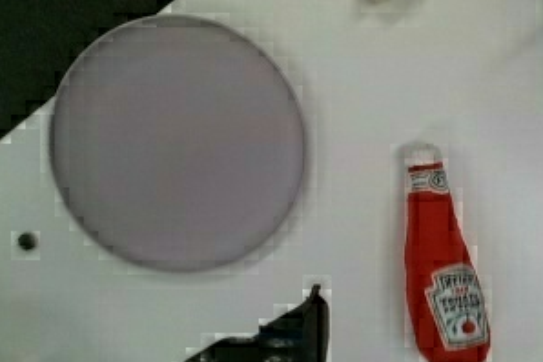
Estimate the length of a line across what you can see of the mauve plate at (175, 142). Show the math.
Actual size ≈ 22.6 cm
Opposite edges: (50, 142), (303, 142)
Apparent size = 303 − 50 = 253 px
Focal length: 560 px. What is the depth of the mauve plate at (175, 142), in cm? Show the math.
Depth = focal length × actual size ÷ apparent size = 560 × 22.6 ÷ 253 = 50.0 cm
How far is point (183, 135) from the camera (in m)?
0.513
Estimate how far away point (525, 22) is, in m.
0.534
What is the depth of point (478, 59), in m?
0.535
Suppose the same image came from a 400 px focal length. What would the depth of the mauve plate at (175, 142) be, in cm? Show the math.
Depth = focal length × actual size ÷ apparent size = 400 × 22.6 ÷ 253 = 35.7 cm
